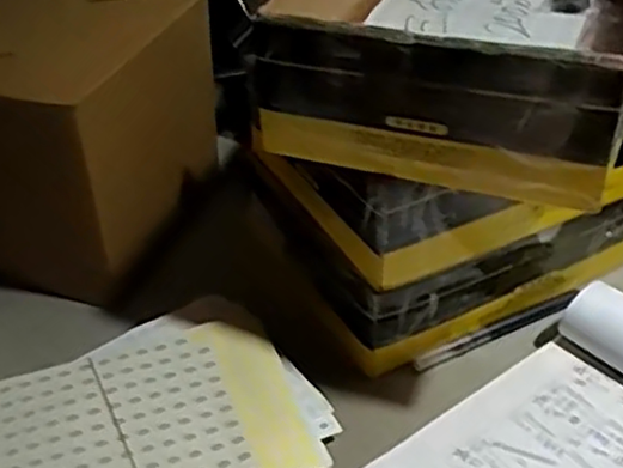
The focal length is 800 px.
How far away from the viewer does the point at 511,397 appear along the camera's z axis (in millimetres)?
473

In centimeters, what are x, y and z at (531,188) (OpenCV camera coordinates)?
(10.0, -2.0, 37.7)

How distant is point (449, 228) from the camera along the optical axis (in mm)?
444

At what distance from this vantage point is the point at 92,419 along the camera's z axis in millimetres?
438

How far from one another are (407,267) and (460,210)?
0.04 metres

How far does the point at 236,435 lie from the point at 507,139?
0.691 feet

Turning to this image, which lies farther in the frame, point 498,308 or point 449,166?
point 498,308

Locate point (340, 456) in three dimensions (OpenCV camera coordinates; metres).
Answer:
(0.016, 0.125, 0.447)

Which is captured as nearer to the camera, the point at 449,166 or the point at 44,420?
the point at 449,166

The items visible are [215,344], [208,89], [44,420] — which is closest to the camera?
[44,420]

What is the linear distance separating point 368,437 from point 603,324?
15.3 cm

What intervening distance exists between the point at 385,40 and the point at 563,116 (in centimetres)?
8.3

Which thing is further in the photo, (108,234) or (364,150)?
(108,234)

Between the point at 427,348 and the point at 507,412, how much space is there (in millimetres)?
61

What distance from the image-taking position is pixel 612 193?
1.634ft

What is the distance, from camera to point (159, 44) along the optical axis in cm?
49.3

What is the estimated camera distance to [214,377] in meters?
0.47

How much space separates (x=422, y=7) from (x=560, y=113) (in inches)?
7.42

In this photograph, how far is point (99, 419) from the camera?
43.9 centimetres

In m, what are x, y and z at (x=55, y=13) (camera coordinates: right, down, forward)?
(-0.165, -0.142, 0.513)

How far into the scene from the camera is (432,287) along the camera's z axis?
469mm

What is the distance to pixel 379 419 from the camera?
0.47 m

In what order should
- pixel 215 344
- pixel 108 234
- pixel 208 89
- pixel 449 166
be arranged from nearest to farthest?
pixel 449 166 < pixel 215 344 < pixel 108 234 < pixel 208 89
